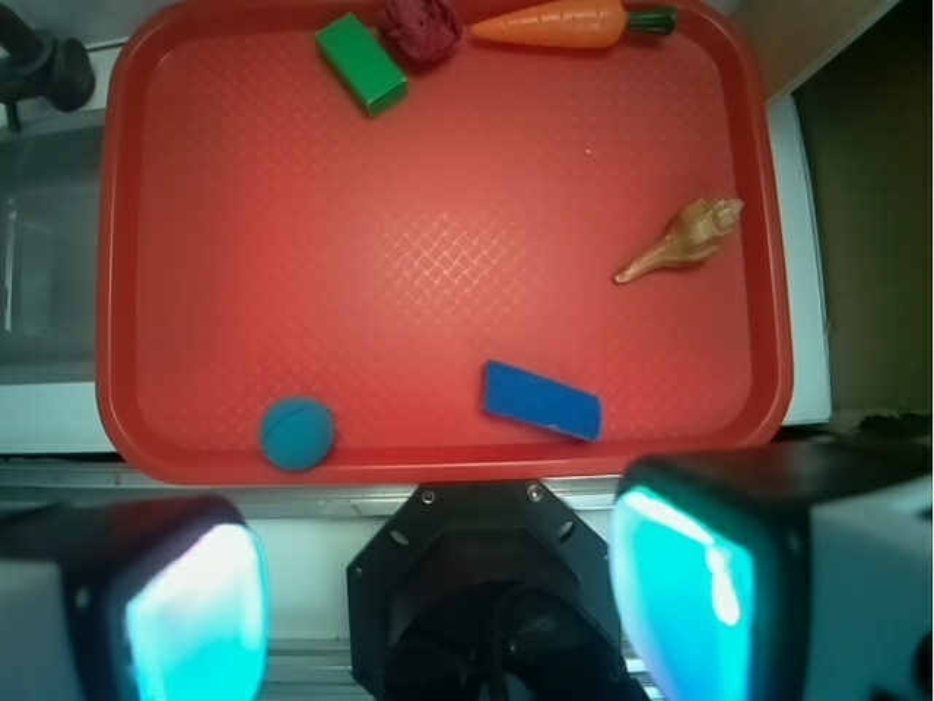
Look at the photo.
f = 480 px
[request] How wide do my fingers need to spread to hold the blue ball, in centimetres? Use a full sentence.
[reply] The blue ball measures 4.3 centimetres across.
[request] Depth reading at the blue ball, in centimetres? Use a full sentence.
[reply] The range from the camera to the blue ball is 27.1 centimetres.
